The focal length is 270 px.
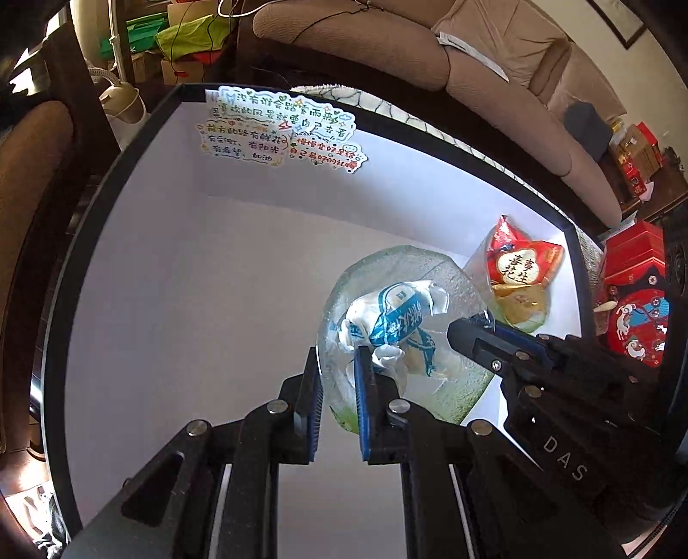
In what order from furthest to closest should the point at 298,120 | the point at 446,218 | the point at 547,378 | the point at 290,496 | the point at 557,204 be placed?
the point at 557,204 > the point at 446,218 > the point at 290,496 > the point at 298,120 > the point at 547,378

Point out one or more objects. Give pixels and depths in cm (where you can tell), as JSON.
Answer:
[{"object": "red snack packet", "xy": [520, 262], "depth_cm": 18.2}, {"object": "red octagonal tin", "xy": [637, 323]}, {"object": "crumpled blue-and-white wrapper", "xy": [391, 318], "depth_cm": 11.4}, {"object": "sofa", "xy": [387, 47]}]

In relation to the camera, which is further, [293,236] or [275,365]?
[293,236]

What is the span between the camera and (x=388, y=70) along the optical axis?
1.882 ft

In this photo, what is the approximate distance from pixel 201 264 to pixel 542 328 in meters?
0.301

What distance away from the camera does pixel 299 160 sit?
0.163m

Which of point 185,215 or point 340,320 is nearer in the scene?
point 340,320

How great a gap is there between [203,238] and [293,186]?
0.084 meters

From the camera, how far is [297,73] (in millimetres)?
637

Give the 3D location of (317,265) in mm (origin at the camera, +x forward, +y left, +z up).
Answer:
(213, 21, 18)

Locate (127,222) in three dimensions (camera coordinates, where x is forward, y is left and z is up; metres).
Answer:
(0.096, 0.106, 0.032)

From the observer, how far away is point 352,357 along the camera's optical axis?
0.105 m

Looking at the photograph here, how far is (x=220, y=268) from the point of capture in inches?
7.48

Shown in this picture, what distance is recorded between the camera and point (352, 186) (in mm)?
186

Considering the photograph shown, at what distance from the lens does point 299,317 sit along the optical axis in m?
0.197

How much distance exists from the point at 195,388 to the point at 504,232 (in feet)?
0.846

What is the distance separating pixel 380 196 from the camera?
194 millimetres

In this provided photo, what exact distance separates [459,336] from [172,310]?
192mm
